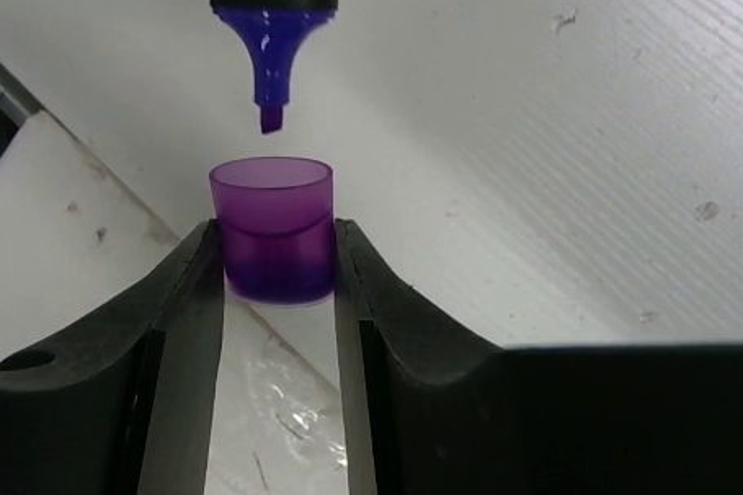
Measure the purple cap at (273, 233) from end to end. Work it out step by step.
Real span ≈ 3.4 cm
Endpoints: (270, 157), (276, 302)
Span in the image = √((276 - 270)² + (302 - 157)²) = 145 px
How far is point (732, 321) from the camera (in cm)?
24.3
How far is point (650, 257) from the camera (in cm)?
25.0
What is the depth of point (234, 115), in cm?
29.4
